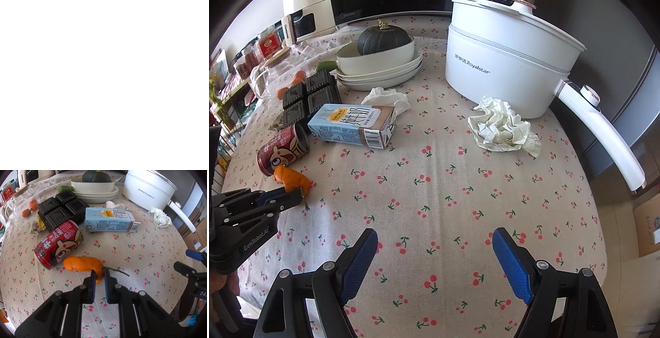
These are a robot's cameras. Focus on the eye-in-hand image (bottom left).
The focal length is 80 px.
Q1. In terms of depth, which comes first from the camera: pixel column 120, row 223 or the red can at pixel column 59, row 245? Tell me briefly.
A1. The red can at pixel column 59, row 245 is closest.

Q2. In terms of depth, which comes first from the camera: the orange peel at pixel column 83, row 265 or pixel column 111, row 237? Tell me briefly.
A2. The orange peel at pixel column 83, row 265 is closest.

Q3. In terms of depth, which comes first from the camera: pixel column 82, row 273 or pixel column 46, row 253? Tell me briefly.
A3. Pixel column 46, row 253 is closest.

Q4. Tell me the distance from the viewpoint to pixel column 47, row 242. Tell me briefly.
A4. I'd estimate 101 millimeters.

Q5. Depth of pixel column 109, row 306 from the viewer? Tell me briefly.
A5. About 112 millimeters from the camera.

Q6. What distance separates the red can at pixel column 59, row 245 from the orange peel at pixel column 83, row 265? Tell me briefly.
A6. 48 millimeters or so.

